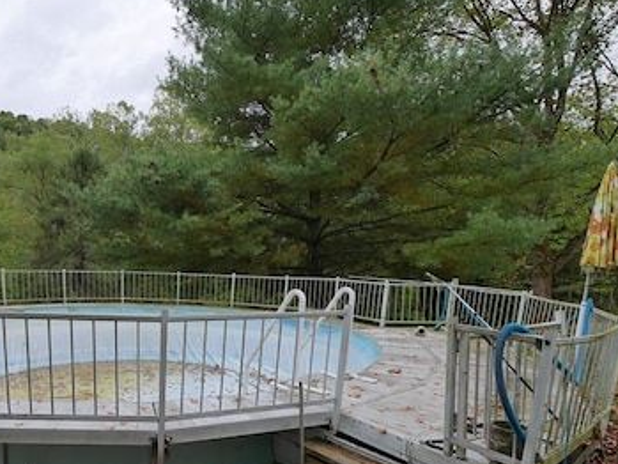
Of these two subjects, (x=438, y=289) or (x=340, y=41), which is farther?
(x=340, y=41)

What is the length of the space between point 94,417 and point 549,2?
1501 cm

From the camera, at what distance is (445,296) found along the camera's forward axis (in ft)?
28.8

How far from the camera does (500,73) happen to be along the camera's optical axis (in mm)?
9647

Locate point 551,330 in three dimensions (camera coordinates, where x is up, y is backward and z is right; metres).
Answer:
(-0.64, -3.25, 1.43)

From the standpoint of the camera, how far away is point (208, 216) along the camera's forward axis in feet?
32.4

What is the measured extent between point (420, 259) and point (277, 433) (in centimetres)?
695

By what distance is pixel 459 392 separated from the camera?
10.2 ft

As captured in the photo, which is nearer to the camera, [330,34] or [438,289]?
[438,289]

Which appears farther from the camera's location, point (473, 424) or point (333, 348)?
point (333, 348)

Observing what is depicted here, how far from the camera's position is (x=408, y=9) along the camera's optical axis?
11204mm

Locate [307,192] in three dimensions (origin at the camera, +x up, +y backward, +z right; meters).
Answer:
(0.80, -10.60, -0.16)

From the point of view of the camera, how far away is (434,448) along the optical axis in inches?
128

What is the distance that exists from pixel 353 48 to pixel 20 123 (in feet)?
101

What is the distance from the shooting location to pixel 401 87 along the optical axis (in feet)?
28.2

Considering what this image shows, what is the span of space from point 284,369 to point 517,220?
19.5 ft

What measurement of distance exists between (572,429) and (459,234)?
642 cm

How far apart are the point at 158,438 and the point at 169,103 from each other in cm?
1989

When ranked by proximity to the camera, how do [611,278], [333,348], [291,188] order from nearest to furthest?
1. [333,348]
2. [291,188]
3. [611,278]

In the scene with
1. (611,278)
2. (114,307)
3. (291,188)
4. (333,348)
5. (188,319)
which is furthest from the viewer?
(611,278)

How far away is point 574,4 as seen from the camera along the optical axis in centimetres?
1386

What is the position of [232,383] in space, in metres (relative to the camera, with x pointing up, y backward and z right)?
(-1.54, -4.59, -0.79)

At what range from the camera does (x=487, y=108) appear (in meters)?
10.3
